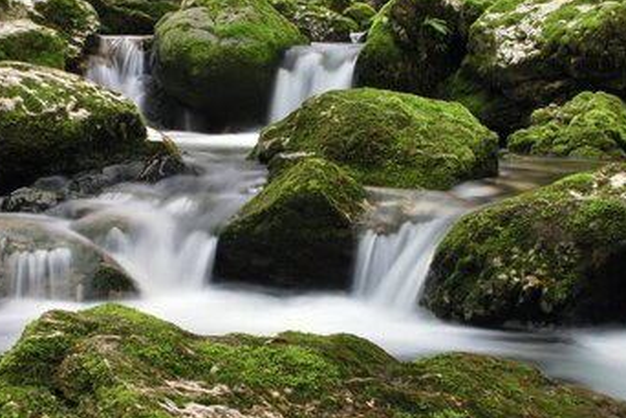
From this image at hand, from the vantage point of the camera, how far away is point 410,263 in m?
6.11

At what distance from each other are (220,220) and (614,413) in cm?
419

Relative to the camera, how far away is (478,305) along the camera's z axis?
17.5 feet

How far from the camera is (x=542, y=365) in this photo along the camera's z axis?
461 centimetres

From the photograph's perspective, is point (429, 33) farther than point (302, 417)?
Yes

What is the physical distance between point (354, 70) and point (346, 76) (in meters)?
0.17

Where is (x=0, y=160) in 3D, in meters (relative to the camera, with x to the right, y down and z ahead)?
(-3.08, -0.48, 7.67)

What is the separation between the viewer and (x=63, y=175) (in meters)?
8.10

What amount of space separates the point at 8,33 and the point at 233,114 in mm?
3434

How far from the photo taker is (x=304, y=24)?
578 inches

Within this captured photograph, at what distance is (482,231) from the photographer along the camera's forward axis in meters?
5.49

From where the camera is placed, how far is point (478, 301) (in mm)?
5348

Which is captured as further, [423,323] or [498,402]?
[423,323]

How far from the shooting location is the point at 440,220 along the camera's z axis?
21.3 ft

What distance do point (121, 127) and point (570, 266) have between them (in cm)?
515

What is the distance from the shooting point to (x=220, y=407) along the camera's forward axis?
2681 millimetres

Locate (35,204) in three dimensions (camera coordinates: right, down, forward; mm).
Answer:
(-2586, -42, 7284)

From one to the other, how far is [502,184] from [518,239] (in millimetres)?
2331

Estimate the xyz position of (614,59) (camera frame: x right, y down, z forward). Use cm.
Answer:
(337, -168, 942)

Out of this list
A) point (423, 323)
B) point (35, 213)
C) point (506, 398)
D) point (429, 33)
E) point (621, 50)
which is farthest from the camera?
point (429, 33)

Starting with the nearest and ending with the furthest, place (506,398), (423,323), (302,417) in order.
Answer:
(302,417)
(506,398)
(423,323)

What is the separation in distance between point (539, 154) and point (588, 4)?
217cm

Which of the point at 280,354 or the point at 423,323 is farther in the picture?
the point at 423,323
